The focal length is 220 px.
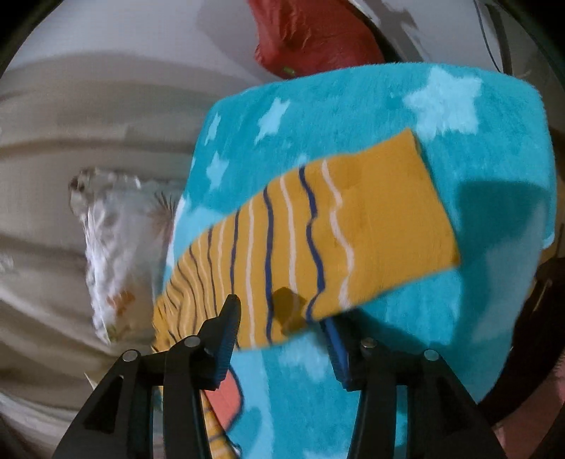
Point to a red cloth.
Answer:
(318, 31)

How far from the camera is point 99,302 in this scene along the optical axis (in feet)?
1.233

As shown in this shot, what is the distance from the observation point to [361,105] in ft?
0.415

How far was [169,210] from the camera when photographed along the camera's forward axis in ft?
1.426

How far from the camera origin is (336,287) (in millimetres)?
112

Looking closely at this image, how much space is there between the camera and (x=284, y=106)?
0.628ft

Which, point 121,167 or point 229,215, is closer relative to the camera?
point 229,215

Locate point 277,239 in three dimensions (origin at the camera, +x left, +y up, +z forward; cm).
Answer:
(0.4, -0.7, 15.4)

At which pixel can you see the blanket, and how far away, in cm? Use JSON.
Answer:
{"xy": [353, 105], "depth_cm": 13.1}

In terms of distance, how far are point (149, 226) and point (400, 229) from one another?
463mm

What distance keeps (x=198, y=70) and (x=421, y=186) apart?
1.909 feet

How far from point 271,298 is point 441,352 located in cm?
11.3

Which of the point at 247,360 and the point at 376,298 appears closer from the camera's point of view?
the point at 376,298

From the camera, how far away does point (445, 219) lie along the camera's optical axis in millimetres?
80

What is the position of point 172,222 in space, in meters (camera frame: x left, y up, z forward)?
(0.246, 0.019, 0.443)

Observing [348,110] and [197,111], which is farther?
[197,111]

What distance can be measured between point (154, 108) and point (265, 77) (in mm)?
350

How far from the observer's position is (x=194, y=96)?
0.381 meters

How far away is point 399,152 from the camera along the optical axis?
10.2 cm
